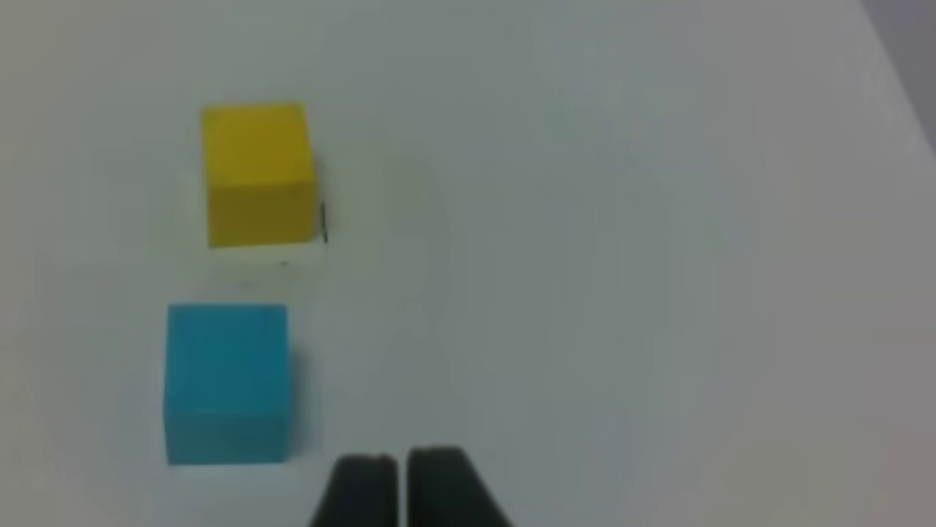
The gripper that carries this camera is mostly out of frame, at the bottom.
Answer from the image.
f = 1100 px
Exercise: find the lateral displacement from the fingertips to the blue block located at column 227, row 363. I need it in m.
From here, 0.042 meters left.
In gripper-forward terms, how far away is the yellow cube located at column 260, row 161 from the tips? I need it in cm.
28.4 centimeters forward.
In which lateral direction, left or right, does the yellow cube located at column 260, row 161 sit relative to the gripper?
Going by the photo, left.
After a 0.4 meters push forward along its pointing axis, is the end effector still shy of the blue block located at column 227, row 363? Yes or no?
no
